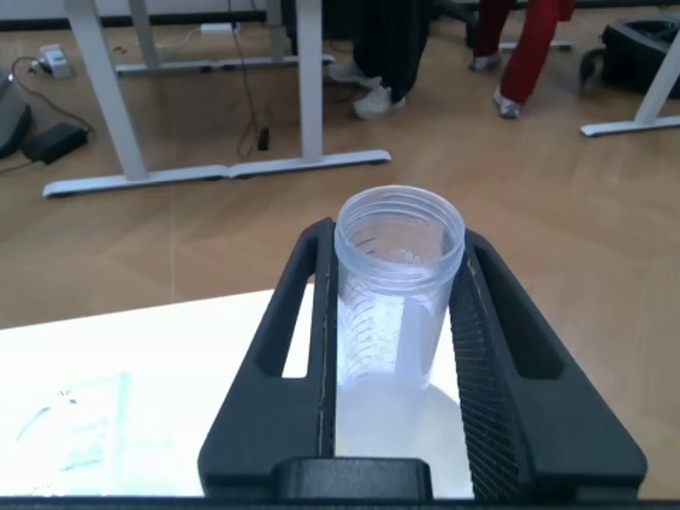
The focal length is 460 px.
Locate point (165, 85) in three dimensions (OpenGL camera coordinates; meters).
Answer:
(-0.804, 0.780, -2.149)

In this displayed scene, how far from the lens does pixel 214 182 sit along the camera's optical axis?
1621 mm

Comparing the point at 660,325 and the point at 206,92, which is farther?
the point at 206,92

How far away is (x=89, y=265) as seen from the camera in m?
1.325

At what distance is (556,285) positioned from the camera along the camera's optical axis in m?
1.289

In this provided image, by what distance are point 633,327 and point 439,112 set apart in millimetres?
1218

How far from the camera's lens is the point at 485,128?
1.932 metres

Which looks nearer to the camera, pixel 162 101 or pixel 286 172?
pixel 286 172

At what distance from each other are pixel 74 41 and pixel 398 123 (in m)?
1.882

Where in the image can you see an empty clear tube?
(395, 292)

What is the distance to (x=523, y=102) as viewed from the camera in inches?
77.35

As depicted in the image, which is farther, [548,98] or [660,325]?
[548,98]

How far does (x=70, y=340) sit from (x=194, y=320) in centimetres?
7.6

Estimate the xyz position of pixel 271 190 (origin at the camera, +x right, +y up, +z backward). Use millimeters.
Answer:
(-234, 221, -1595)

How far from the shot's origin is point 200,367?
0.279 metres

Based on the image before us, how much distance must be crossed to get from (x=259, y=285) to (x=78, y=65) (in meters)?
1.765

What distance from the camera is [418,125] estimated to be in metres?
1.931

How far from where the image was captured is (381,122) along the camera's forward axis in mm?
1945
